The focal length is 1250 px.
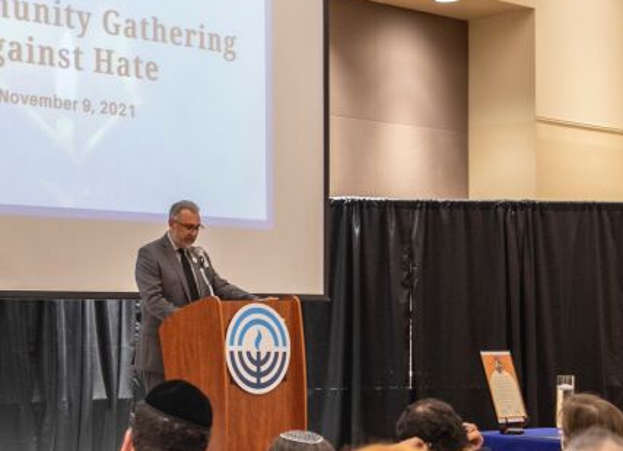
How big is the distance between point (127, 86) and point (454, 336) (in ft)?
13.0

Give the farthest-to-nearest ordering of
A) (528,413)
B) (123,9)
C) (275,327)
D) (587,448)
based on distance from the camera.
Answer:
(528,413)
(123,9)
(275,327)
(587,448)

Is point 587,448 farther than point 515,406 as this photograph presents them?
No

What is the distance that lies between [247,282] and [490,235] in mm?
3278

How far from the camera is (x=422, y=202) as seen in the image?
939 cm

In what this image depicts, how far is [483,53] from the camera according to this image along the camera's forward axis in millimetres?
10442

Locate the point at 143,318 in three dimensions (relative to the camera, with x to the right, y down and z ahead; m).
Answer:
(-0.77, 0.43, 5.66)

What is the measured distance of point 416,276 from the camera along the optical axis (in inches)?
365

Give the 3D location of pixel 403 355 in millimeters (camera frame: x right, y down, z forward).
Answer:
(676, 955, 9156)

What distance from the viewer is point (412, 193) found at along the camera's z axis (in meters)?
10.0

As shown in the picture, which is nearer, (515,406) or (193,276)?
(193,276)

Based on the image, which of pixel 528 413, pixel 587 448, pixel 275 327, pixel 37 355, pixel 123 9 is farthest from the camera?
pixel 528 413

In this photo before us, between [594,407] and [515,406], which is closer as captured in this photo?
[594,407]

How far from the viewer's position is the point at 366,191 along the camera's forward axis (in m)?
9.67

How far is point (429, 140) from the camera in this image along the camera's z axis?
10193 mm

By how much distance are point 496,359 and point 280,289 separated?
4.25 feet

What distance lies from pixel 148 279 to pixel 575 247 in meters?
5.07

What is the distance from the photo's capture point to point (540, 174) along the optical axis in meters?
9.99

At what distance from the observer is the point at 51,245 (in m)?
5.97

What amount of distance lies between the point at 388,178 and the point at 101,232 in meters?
4.07

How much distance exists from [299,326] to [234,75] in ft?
6.16

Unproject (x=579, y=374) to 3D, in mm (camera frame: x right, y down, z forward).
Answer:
(2099, 1166, 9777)

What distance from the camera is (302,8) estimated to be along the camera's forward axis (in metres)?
7.20
